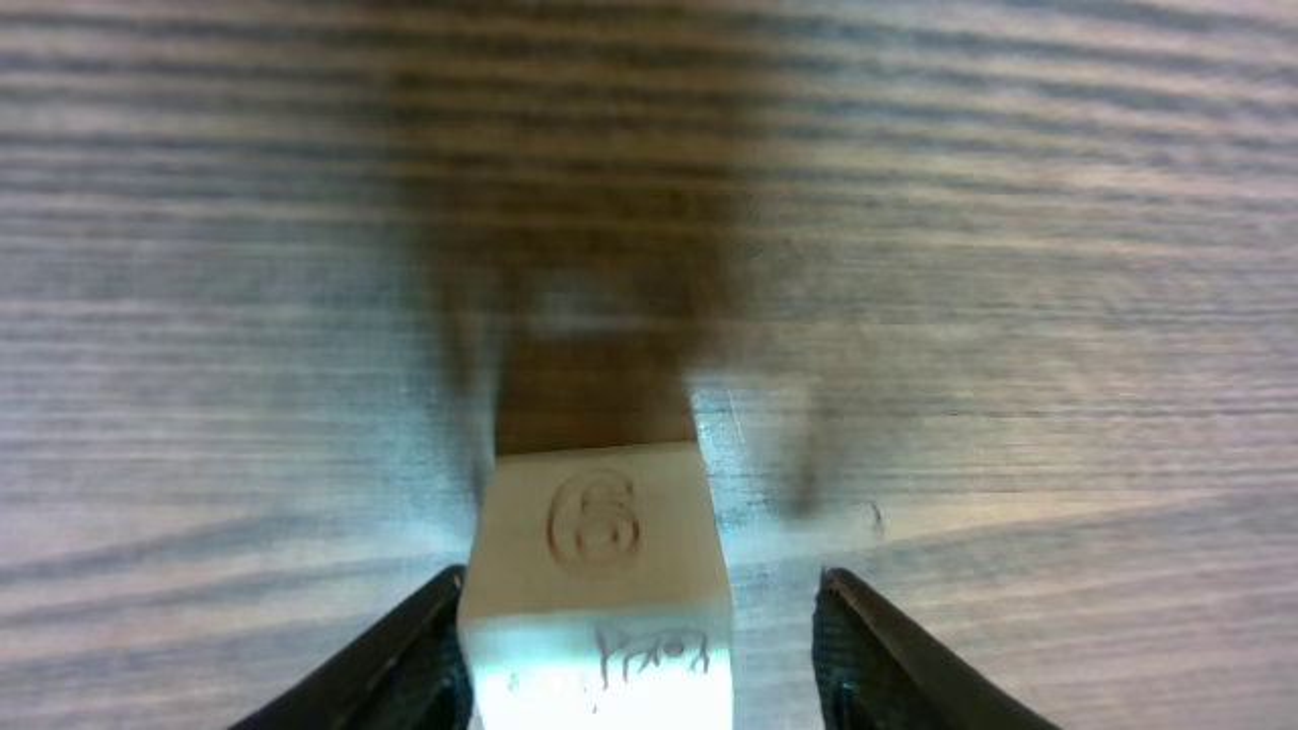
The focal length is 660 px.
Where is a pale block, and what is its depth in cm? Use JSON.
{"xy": [597, 587], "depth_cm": 7.7}
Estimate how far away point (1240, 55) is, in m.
0.075
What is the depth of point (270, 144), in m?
0.075
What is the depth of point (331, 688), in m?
0.060
